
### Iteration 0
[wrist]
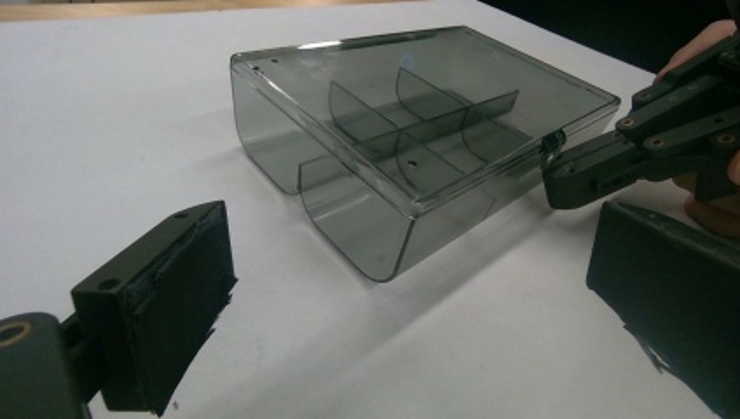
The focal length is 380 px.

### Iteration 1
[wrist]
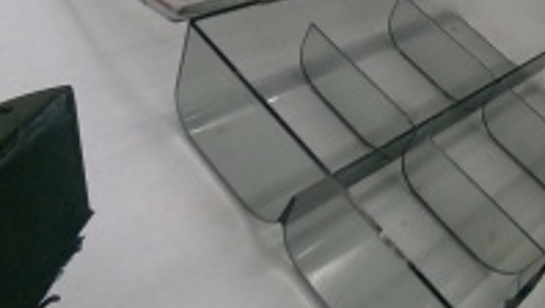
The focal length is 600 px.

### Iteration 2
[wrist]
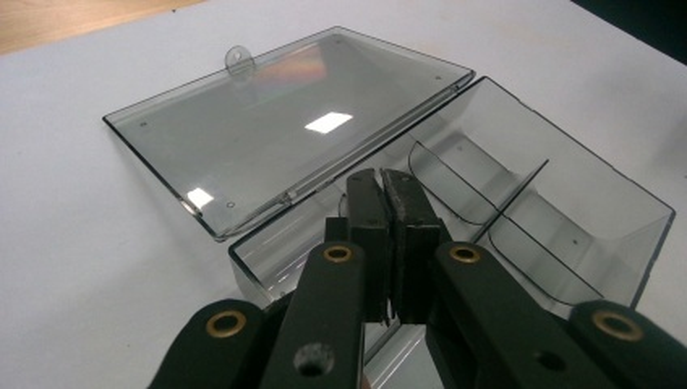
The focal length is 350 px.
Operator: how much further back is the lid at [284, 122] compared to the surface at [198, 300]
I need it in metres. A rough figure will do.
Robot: 0.07 m
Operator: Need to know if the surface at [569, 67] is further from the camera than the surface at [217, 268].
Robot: yes
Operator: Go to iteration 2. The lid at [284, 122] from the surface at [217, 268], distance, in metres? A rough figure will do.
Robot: 0.10 m
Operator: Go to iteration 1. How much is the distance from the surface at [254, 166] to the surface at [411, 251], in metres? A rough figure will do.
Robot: 0.06 m
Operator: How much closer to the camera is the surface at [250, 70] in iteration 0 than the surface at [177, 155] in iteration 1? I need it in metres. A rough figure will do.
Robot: 0.04 m
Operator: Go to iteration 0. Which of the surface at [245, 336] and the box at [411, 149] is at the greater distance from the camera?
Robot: the box at [411, 149]
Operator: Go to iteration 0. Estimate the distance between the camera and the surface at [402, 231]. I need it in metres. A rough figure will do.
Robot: 0.13 m
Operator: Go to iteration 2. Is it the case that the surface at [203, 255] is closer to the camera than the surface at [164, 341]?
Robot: no
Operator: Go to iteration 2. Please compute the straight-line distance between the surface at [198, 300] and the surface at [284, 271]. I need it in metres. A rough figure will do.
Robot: 0.04 m
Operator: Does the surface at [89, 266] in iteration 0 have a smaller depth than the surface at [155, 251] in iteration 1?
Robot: yes
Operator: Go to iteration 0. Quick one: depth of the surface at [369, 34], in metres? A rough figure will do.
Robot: 0.38 m
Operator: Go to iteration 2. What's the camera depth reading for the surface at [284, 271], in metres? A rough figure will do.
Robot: 0.17 m
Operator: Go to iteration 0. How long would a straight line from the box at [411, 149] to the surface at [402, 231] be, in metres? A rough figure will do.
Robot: 0.09 m
